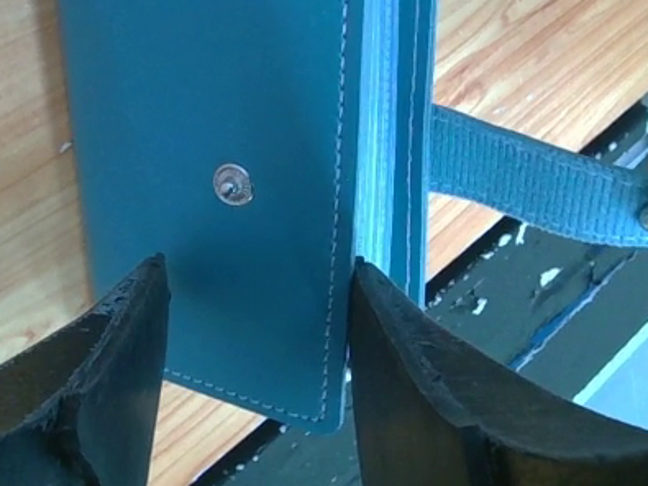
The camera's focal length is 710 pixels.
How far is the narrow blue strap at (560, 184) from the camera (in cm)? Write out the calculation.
Physical size ≈ 1.5 cm
Edges: (546, 231), (571, 152)
Apparent size = √((571 - 546)² + (231 - 152)²) = 83 px
Depth = focal length × physical size / apparent size = 710 × 1.5 / 83 = 12.8 cm
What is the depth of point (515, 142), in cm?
13.3
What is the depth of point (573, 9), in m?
0.259
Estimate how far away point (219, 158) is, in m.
0.143
